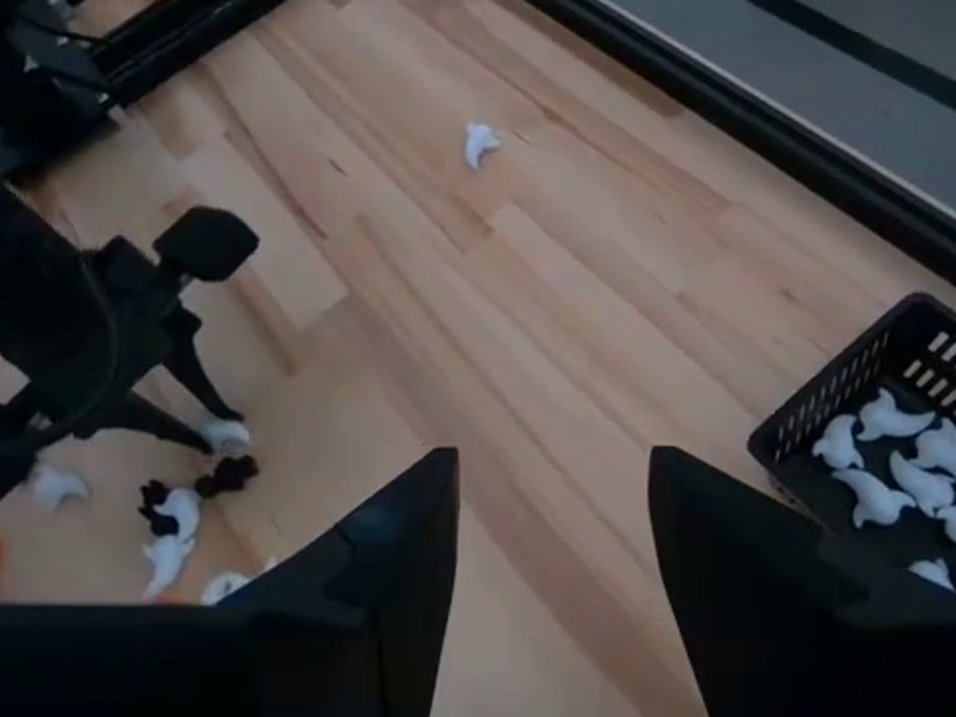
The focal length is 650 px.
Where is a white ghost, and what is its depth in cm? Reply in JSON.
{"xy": [897, 425], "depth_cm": 31.2}
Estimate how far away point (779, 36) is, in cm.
162.7
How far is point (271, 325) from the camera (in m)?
0.423
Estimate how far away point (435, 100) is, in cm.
48.7
